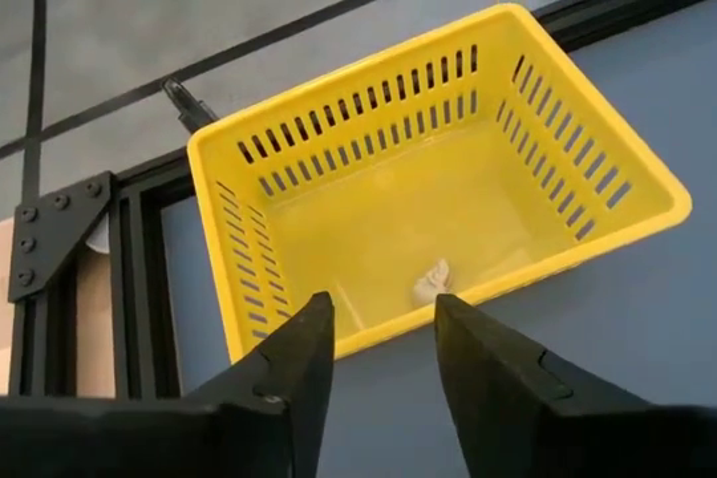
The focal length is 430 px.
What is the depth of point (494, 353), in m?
0.07
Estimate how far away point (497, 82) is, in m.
0.20
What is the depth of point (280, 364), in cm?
6.9
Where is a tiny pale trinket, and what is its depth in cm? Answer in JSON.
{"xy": [434, 282], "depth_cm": 19.4}
